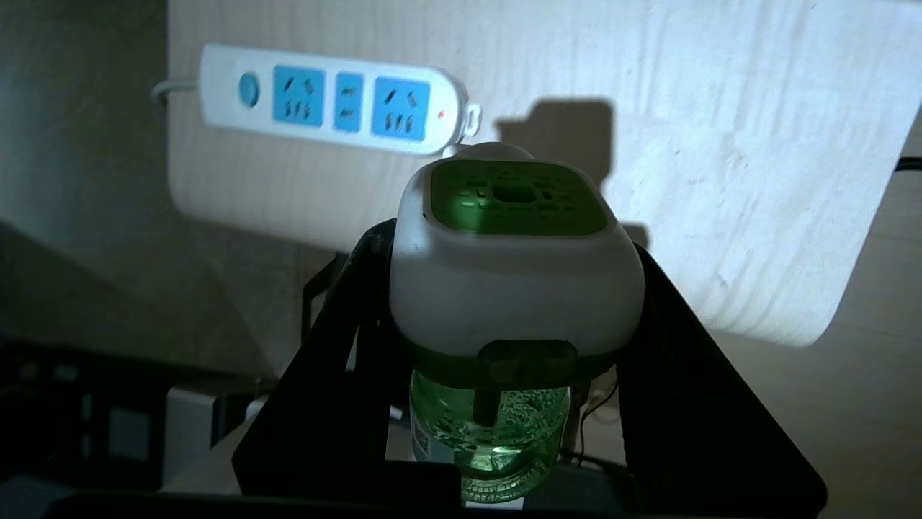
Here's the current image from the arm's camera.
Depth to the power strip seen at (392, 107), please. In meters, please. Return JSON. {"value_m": 0.299}
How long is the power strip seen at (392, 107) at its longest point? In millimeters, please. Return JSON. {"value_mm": 199}
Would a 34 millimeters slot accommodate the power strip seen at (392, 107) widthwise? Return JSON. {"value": false}
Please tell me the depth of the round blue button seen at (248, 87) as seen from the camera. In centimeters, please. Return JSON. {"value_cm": 31.6}
